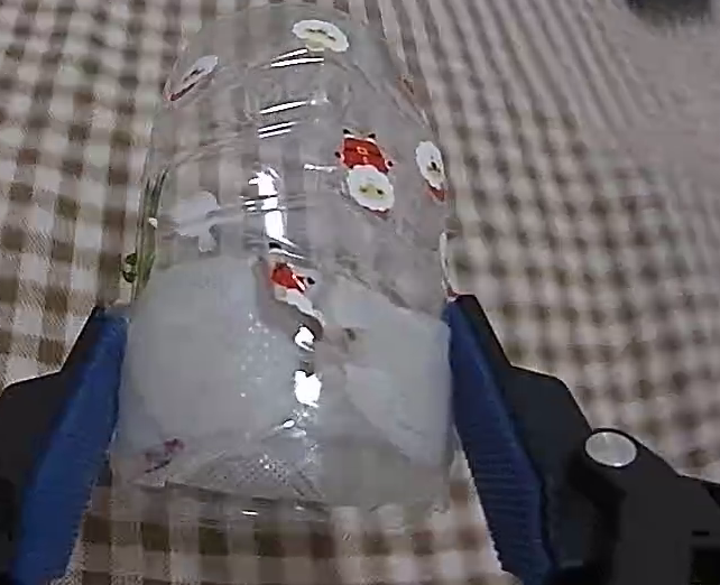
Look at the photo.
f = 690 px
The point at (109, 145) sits 18 centimeters from the camera.
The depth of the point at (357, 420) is 9 centimeters.
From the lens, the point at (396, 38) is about 25 centimeters away.
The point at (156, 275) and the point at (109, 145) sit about 9 centimeters from each other.
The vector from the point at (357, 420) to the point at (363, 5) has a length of 20 centimeters.
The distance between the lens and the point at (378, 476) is 9 centimeters.
